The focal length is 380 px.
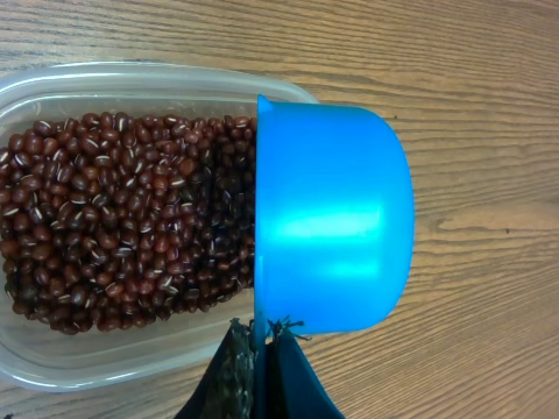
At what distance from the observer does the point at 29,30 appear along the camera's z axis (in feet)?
0.576

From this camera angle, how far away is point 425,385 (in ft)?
1.129

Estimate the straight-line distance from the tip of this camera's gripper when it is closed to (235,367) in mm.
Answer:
26

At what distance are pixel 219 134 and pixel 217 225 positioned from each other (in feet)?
0.149

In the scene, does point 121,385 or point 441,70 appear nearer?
point 121,385

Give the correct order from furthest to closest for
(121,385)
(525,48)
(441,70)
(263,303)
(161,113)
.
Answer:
(525,48), (441,70), (121,385), (161,113), (263,303)

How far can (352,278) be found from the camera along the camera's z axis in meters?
0.099

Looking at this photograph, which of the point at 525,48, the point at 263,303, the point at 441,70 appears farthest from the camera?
the point at 525,48

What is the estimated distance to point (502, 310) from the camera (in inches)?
15.71

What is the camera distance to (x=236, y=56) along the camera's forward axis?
0.231 metres

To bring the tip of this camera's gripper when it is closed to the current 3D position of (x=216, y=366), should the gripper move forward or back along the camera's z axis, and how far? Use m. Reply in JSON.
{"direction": "back", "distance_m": 0.024}

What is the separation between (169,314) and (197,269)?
23 millimetres

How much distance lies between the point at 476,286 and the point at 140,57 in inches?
14.01

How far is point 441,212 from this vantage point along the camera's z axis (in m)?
0.339

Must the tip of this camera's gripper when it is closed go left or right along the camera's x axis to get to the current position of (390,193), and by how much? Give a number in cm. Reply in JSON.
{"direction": "right", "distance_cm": 3.3}

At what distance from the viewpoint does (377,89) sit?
291 mm

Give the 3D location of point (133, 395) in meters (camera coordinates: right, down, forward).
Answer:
(-0.084, 0.106, 0.213)

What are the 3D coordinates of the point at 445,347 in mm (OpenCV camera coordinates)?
(155, 129, 355)

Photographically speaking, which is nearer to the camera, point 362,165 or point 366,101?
point 362,165

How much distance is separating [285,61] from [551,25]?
13.68 inches

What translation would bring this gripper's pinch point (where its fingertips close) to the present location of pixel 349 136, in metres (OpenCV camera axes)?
(0.023, -0.055, 0.013)

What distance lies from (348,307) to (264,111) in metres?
0.060

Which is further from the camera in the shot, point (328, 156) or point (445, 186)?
point (445, 186)

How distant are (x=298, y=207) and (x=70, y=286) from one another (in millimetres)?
109

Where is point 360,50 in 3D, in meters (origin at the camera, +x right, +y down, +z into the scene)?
(0.060, -0.118, 0.280)

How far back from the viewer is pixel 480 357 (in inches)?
15.17

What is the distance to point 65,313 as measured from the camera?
5.82 inches
